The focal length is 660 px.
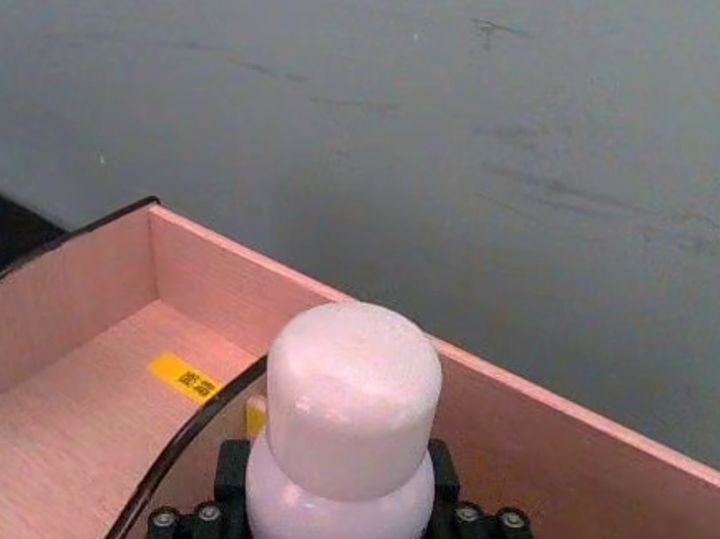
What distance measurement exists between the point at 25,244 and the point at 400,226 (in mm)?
332

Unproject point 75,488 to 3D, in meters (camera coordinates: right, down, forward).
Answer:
(-0.104, 0.080, 0.231)

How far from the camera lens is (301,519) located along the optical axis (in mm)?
127

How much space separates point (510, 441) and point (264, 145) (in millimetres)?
215

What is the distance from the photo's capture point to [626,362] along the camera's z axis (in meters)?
0.307

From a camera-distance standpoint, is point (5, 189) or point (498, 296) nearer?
point (498, 296)

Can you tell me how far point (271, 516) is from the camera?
131 mm

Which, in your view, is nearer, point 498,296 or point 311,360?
point 311,360

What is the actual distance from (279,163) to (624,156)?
18.1 centimetres

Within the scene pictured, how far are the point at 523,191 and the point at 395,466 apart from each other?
0.197 m

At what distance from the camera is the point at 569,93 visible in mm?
265

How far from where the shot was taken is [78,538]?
21.5 cm

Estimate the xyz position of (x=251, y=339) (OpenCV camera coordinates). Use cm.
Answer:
(-4.9, 3.2, 29.4)

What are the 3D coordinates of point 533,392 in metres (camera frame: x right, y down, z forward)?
(0.056, 0.040, 0.219)

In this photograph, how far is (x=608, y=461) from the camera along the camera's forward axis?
212mm

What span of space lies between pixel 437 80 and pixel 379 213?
80 millimetres

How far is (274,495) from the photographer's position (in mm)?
131

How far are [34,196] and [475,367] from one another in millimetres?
458

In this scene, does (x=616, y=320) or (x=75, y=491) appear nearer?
(x=75, y=491)

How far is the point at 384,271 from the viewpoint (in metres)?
0.361

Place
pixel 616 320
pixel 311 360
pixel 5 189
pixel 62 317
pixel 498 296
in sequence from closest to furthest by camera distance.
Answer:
1. pixel 311 360
2. pixel 62 317
3. pixel 616 320
4. pixel 498 296
5. pixel 5 189

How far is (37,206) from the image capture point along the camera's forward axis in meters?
0.545

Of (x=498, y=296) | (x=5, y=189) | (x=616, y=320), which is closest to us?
(x=616, y=320)
